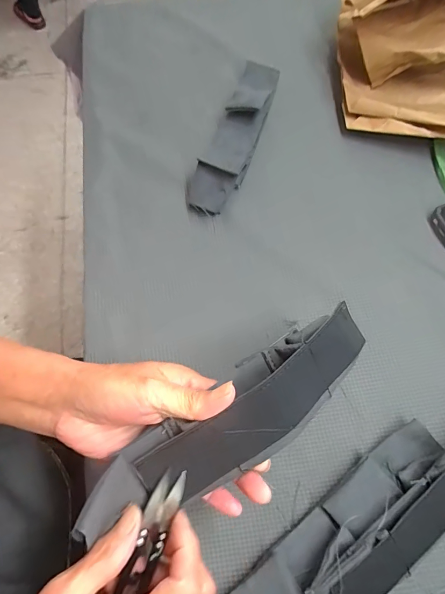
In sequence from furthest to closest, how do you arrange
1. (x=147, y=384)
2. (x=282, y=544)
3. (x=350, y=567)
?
(x=282, y=544)
(x=350, y=567)
(x=147, y=384)

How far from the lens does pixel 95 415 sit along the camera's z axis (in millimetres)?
217

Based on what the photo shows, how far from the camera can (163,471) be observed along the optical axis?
0.712 feet

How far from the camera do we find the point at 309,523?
27.4 cm

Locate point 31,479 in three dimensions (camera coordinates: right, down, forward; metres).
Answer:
(-0.168, 0.161, 0.321)

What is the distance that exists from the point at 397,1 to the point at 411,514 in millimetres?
566

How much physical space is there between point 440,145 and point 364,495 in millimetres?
380

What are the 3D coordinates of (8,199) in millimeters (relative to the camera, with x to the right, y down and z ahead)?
(-897, -407, 1534)

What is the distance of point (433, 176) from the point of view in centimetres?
41.1

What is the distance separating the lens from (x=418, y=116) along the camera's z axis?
405 millimetres

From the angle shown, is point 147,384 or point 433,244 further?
point 433,244

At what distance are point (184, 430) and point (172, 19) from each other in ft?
1.741

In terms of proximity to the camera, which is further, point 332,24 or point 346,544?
point 332,24

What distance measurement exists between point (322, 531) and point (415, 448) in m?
0.099

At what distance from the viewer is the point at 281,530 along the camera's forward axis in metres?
0.278

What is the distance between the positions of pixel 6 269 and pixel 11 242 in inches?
4.74

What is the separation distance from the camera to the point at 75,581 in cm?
18.9

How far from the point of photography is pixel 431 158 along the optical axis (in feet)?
1.366

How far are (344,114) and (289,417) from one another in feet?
1.230

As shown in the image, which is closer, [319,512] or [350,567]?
[350,567]

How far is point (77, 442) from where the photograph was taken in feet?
0.738

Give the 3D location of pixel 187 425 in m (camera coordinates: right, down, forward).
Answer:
(-0.021, 0.077, 0.220)

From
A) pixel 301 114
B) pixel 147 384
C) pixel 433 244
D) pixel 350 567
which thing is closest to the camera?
pixel 147 384
